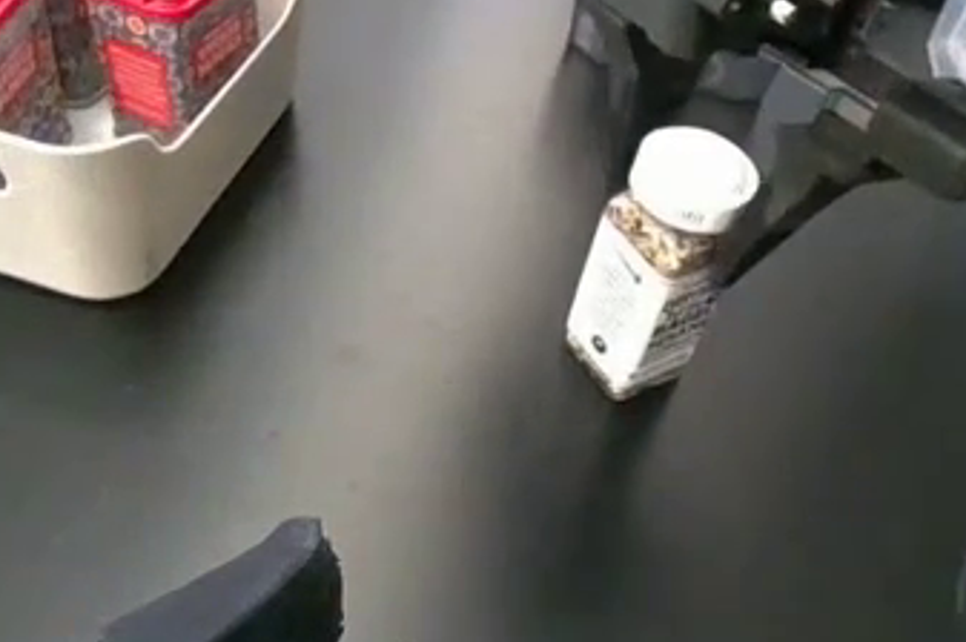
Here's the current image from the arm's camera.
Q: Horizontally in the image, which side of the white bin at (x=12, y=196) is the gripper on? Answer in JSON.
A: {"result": "right"}
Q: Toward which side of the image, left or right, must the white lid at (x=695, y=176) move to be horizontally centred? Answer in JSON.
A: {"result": "left"}
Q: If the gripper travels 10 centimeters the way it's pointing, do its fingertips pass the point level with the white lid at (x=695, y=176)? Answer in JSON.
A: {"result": false}
